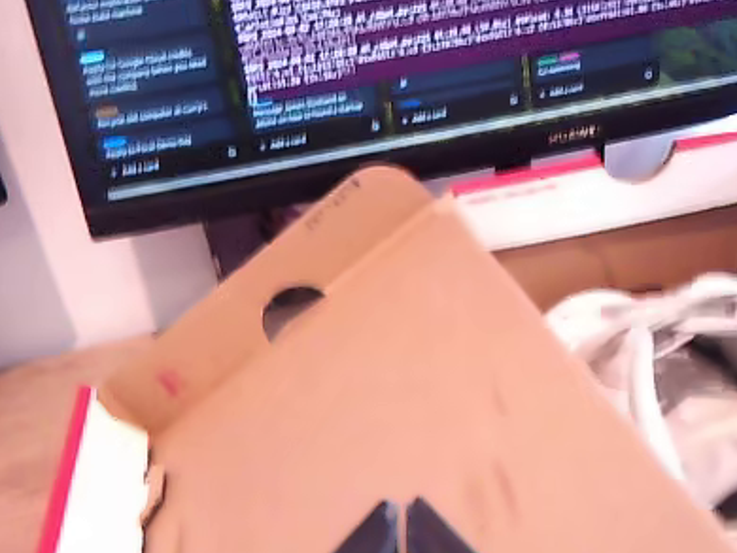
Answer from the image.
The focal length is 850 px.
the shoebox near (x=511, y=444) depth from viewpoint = 0.252 metres.
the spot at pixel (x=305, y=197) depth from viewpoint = 0.488 metres.
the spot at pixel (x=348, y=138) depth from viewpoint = 0.484 metres.
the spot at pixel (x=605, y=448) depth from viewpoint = 0.223 metres.
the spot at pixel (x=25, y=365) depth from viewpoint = 0.602 metres.
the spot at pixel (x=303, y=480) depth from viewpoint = 0.321 metres.
